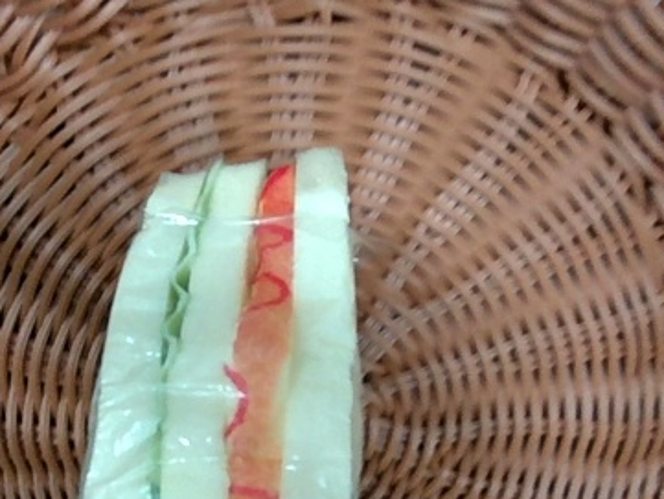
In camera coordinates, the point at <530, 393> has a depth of 201 millimetres.
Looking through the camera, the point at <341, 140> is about 191 millimetres away.
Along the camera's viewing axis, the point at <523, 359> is 201 millimetres out.
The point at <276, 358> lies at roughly 128 millimetres from the camera.
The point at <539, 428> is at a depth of 203 millimetres.
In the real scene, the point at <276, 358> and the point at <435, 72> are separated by 96 millimetres, point to point.
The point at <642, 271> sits 200 millimetres from the camera.
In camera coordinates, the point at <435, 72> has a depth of 189 millimetres.
